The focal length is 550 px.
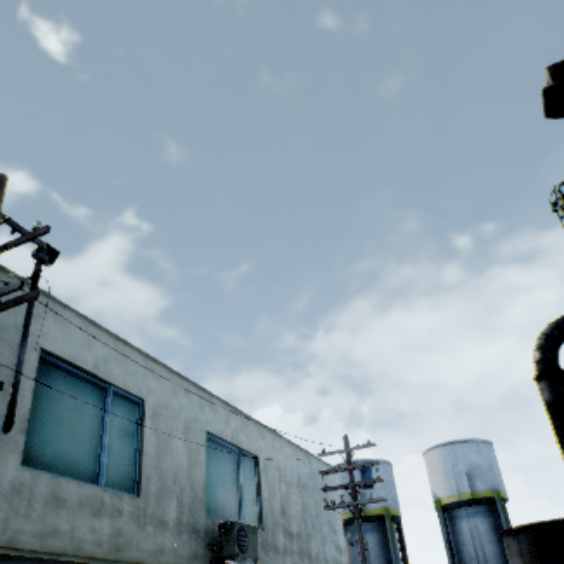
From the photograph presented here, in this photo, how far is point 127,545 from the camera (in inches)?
459

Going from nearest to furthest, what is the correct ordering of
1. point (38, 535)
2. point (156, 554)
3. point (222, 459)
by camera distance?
point (38, 535) → point (156, 554) → point (222, 459)

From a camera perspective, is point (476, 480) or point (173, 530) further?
point (476, 480)

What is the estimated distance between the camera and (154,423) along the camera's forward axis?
13.9 meters

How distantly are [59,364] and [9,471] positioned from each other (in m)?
2.65

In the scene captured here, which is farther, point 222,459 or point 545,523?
point 222,459

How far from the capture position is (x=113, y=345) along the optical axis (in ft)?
43.6

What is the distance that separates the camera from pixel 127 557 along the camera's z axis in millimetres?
11550

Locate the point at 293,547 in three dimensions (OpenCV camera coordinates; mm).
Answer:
(337, 9282, 19123)

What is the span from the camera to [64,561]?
1015 cm

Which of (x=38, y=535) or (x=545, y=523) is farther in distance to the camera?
(x=545, y=523)

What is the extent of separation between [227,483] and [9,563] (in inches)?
324

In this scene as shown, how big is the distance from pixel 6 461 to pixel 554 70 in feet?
32.5

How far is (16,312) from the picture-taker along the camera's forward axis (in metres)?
10.8

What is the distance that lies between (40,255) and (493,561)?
28436 mm

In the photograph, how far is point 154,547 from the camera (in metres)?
12.5

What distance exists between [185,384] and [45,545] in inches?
255

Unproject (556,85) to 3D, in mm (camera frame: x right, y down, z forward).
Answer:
(2135, -1529, 4436)

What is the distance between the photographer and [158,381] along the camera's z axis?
1459 cm

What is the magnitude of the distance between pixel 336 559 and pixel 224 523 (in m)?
10.0

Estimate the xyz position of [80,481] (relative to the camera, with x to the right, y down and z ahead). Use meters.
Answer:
(-4.18, 4.13, 11.19)

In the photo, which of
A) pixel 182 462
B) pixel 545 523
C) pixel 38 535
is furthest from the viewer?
pixel 182 462

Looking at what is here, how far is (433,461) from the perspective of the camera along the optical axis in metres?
32.8
